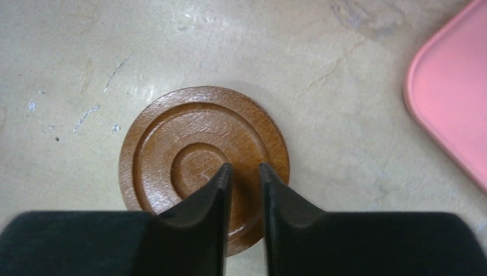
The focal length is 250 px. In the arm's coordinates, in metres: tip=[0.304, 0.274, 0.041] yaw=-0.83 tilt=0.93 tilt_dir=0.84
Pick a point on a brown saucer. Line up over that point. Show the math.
Brown saucer: pixel (203, 127)
Where the gripper would land: (247, 166)
Offset right in the picture ~ -0.029 m
Offset up in the picture ~ 0.025 m
Picture right, in the arm's axes = (cos(yaw), sin(yaw)) = (cos(-0.83), sin(-0.83)) = (0.675, -0.738)
Picture up, in the arm's axes = (-sin(yaw), cos(yaw)) = (0.738, 0.675)
Move = offset right * picture right + offset up * picture up = -0.029 * (0.675, -0.738) + 0.025 * (0.738, 0.675) = (-0.001, 0.038) m
Target = tip + move = (0.304, 0.274) + (-0.001, 0.038) = (0.303, 0.312) m
Length of the move = sqrt((-0.001)**2 + 0.038**2) = 0.038 m
Lined up before the move (within 0.02 m)? 0.038 >= 0.02, so no
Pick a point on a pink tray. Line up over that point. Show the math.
Pink tray: pixel (445, 83)
Where the gripper would land: (247, 166)
Offset right in the picture ~ 0.124 m
Offset up in the picture ~ 0.052 m
Picture right, in the arm's axes = (cos(yaw), sin(yaw)) = (cos(-0.83), sin(-0.83)) = (0.675, -0.738)
Picture up, in the arm's axes = (-sin(yaw), cos(yaw)) = (0.738, 0.675)
Move = offset right * picture right + offset up * picture up = 0.124 * (0.675, -0.738) + 0.052 * (0.738, 0.675) = (0.122, -0.056) m
Target = tip + move = (0.304, 0.274) + (0.122, -0.056) = (0.426, 0.218) m
Length of the move = sqrt(0.122**2 + (-0.056)**2) = 0.134 m
Lined up before the move (within 0.02 m)? 0.134 >= 0.02, so no
